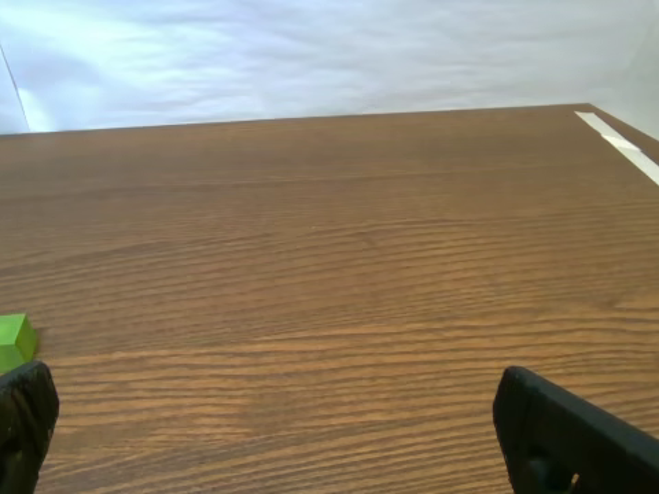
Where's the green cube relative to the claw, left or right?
left
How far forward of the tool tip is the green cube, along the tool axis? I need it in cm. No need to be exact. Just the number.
15
